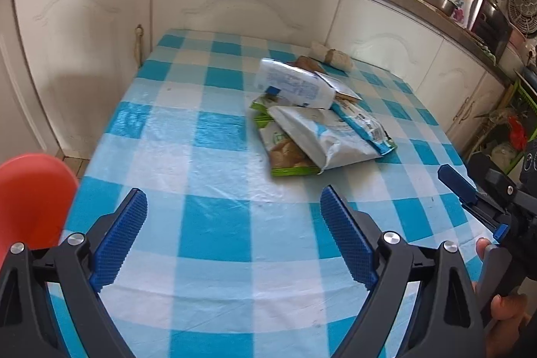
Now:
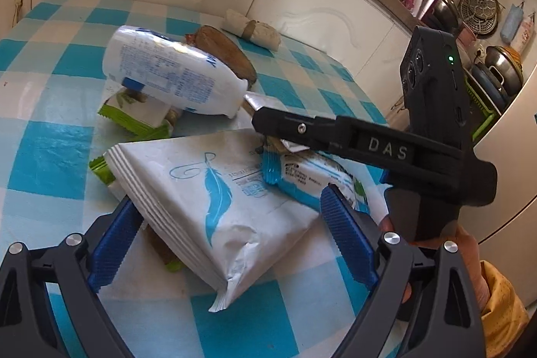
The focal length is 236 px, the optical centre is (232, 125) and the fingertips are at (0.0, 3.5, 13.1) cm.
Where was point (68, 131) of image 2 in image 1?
[228, 117]
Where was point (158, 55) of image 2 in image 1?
[288, 73]
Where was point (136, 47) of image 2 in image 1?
[276, 69]
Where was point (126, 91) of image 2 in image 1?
[265, 95]
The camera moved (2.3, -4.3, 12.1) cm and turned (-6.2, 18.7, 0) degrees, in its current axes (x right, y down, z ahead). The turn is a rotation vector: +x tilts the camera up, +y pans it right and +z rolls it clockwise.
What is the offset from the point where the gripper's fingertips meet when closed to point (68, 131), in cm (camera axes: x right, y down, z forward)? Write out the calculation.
Same point in image 1: (228, 117)
Lens distortion: too large to triangulate
Depth by eye: about 13.6 cm
Right of the camera: about -11.5 cm
Down from the camera: about 0.4 cm
From the fingertips = (right, down, depth) - fingertips = (-11.5, 0.4, 13.6) - (0.0, 3.5, 13.1) = (-11.5, -3.1, 0.5) cm
Would the fingertips close on that exact spot? no
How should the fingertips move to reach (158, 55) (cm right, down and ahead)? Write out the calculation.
Same point in image 1: (288, 73)
Lens distortion: too large to triangulate
Depth by eye: about 13.1 cm
Right of the camera: about -4.4 cm
Down from the camera: about -4.2 cm
From the fingertips = (right, down, depth) - fingertips = (-4.4, -4.2, 13.1) - (0.0, 3.5, 13.1) = (-4.4, -7.7, 0.0) cm
Would the fingertips close on that exact spot? no
